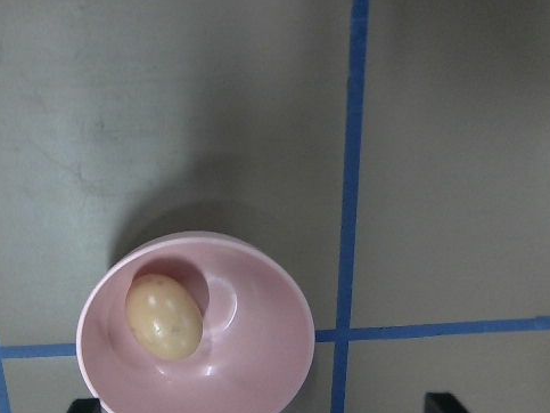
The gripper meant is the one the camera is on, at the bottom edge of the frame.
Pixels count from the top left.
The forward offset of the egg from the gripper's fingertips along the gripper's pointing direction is sixteen centimetres.
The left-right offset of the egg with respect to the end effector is five centimetres to the left.
